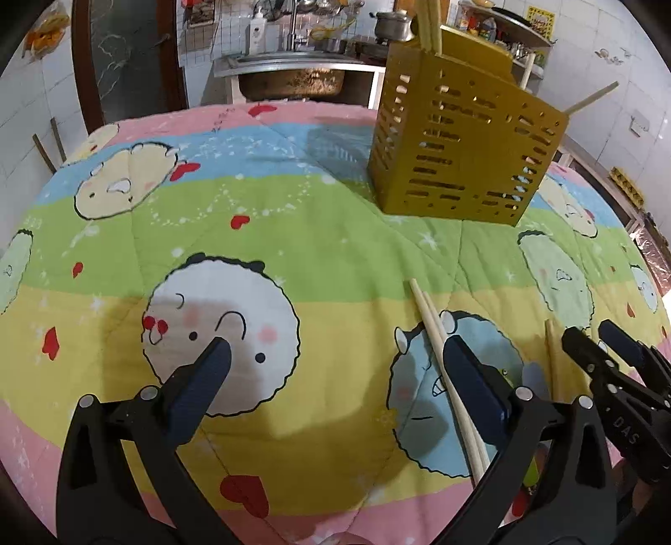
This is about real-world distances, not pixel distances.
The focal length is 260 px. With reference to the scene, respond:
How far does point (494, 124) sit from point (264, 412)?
22.6 cm

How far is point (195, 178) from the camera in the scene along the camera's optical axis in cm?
20.0

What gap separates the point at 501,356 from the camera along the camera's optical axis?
13.0 centimetres

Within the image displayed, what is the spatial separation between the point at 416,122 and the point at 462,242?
3.86 inches

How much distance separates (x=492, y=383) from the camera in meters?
0.069

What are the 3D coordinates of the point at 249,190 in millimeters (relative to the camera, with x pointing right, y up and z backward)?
(-69, 62, -194)

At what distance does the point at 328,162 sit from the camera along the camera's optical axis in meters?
0.227

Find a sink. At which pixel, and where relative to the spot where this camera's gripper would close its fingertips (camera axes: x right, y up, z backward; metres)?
(293, 70), offset (-0.157, 0.765, -0.622)

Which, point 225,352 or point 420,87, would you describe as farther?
point 420,87

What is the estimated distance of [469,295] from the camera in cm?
15.6

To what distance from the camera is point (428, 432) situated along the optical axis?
0.342 feet

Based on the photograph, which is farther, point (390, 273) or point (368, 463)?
point (390, 273)

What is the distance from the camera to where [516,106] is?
0.403 feet

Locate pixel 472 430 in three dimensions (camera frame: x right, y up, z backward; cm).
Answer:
(7.1, -8.5, -10.0)

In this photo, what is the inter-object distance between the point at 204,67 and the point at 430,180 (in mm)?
1419

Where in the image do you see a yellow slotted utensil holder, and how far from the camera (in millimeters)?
(463, 144), 152 millimeters

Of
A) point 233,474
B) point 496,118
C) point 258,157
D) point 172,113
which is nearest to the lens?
point 233,474

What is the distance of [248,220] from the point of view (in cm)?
17.5

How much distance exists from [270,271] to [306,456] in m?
0.105
